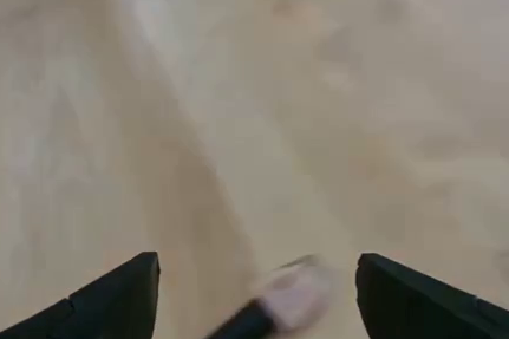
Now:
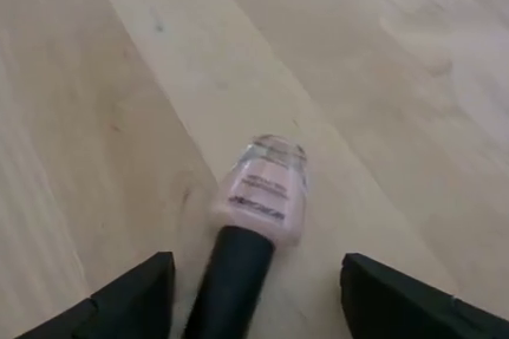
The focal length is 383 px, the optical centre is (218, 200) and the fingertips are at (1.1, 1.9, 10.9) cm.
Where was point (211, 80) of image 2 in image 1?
[272, 203]
